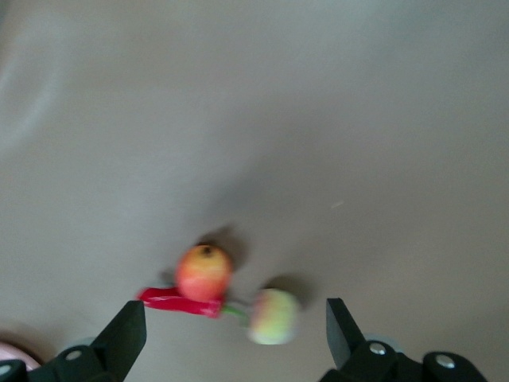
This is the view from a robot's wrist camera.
- how far till the fingertips are even with the fruit located at (203, 270)
In mm, please.
- 260 mm
- Where does the fruit located at (203, 270) sit laterally compared with the fingertips? In mm, please.
- Left: 60 mm
